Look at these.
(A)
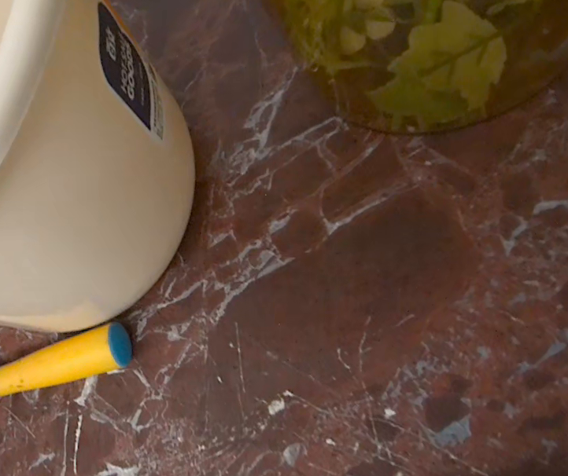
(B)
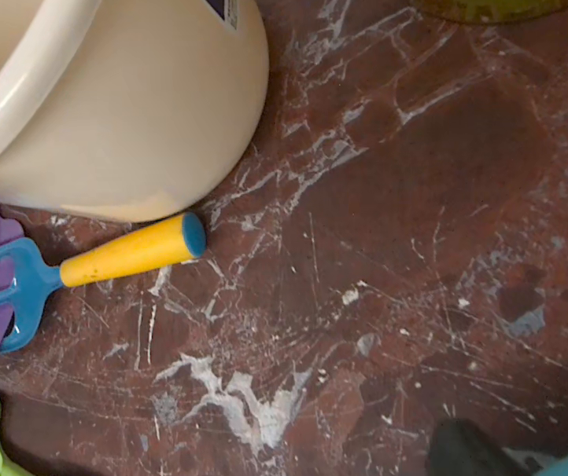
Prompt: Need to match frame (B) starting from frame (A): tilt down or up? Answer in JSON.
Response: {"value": "down"}

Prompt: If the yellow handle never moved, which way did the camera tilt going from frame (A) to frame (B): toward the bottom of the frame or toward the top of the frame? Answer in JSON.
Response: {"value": "toward the bottom of the frame"}

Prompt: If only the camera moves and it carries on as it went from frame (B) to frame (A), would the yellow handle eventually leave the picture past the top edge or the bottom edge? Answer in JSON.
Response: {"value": "the bottom edge"}

